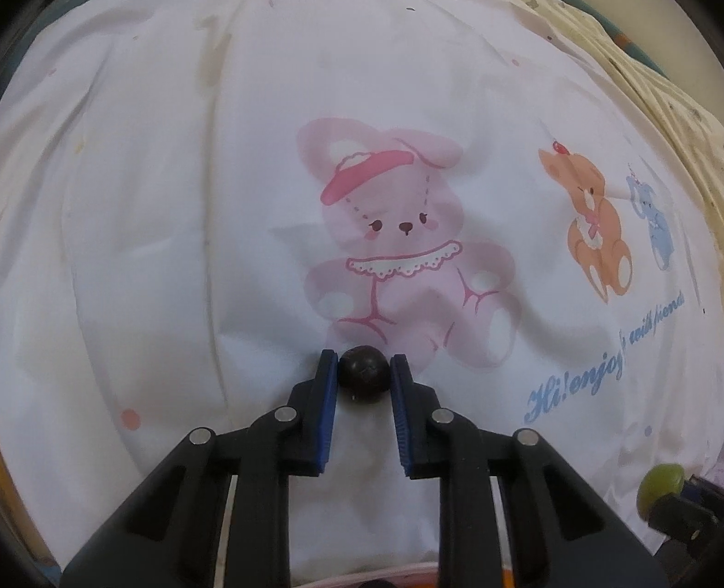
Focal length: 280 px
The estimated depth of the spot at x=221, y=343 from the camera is 0.106 m.
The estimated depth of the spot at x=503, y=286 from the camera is 0.138 m.
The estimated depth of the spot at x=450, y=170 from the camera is 0.147 m.
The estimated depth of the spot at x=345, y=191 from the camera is 0.136 m.
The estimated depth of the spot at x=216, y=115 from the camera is 0.113 m.
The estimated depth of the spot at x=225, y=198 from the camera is 0.111 m.
